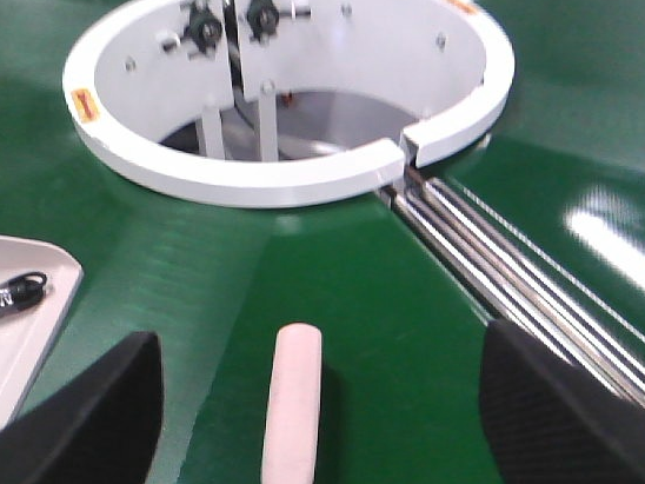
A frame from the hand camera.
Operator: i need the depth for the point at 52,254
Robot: Around 575 mm
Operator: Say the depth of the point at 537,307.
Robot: Around 579 mm
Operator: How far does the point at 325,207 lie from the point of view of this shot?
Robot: Around 668 mm
